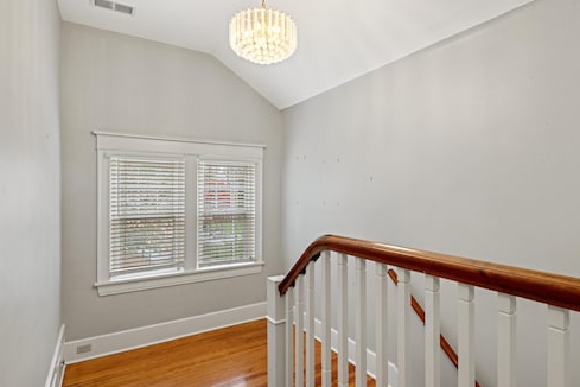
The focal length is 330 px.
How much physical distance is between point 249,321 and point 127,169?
225 cm

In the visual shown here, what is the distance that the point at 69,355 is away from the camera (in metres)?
3.15

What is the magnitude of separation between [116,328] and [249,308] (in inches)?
56.3

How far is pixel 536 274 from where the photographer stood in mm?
817

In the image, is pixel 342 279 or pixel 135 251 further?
pixel 135 251

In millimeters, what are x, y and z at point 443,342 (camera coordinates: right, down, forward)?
(1058, 1025, 2254)

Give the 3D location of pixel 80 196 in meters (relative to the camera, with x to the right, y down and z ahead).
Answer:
(-2.00, 0.03, 3.19)

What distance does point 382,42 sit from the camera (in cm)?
253

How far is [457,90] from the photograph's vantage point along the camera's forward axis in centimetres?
220

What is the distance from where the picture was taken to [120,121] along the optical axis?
3336mm

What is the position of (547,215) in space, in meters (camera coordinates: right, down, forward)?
(1.41, 0.12, 1.76)

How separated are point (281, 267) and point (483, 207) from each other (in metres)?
2.72

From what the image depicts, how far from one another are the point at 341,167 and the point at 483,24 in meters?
1.62

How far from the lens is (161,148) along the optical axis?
3.51 meters

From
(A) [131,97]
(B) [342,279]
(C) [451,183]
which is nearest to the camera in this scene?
(B) [342,279]

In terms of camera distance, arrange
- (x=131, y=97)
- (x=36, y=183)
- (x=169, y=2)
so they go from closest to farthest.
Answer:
1. (x=36, y=183)
2. (x=169, y=2)
3. (x=131, y=97)

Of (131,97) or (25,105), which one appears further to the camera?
(131,97)

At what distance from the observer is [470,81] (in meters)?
2.12

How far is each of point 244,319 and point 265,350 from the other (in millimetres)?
713

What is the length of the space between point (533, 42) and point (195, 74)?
10.3 ft

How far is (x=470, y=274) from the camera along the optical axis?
37.0 inches

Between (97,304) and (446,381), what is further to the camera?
(97,304)

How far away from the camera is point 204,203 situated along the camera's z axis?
3817 millimetres
